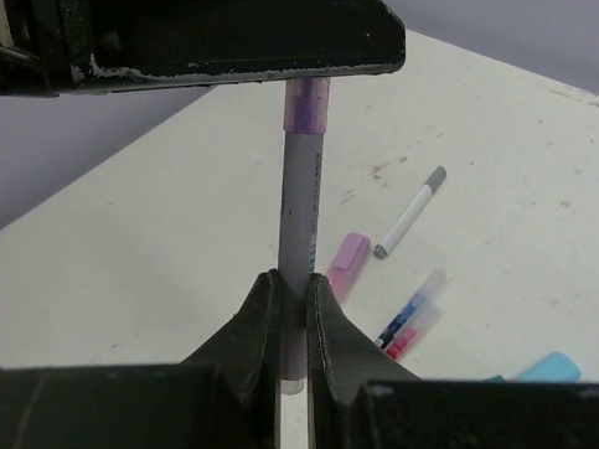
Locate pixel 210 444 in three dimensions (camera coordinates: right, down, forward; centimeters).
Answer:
(-0.7, 1.6, 3.7)

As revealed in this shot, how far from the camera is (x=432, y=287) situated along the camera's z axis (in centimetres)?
42.3

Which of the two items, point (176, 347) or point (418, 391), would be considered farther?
point (176, 347)

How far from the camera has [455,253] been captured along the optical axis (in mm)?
440

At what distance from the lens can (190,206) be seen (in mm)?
548

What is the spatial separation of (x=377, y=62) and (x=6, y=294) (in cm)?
53.4

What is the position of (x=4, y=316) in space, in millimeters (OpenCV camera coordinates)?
(-307, 96, 503)

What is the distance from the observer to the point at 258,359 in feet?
0.282

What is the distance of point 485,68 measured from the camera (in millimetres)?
596

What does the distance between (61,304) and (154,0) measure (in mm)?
469

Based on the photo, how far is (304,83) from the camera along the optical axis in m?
0.124

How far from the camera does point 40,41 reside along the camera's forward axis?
0.083 metres

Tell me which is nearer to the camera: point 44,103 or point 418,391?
point 418,391

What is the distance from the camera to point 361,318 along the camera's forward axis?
0.420 m

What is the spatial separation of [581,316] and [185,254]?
363 millimetres

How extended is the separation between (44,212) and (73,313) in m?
0.172

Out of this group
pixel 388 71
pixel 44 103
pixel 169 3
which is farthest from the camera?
pixel 44 103

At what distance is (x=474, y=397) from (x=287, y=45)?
95mm

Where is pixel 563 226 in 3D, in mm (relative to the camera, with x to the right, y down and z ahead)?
(237, 2, 436)

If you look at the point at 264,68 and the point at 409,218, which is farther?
the point at 409,218

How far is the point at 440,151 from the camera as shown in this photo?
1.716 ft

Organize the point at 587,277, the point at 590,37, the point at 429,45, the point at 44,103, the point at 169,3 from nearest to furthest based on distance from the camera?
the point at 169,3, the point at 587,277, the point at 590,37, the point at 44,103, the point at 429,45

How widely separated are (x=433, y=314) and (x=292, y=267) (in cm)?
29.7
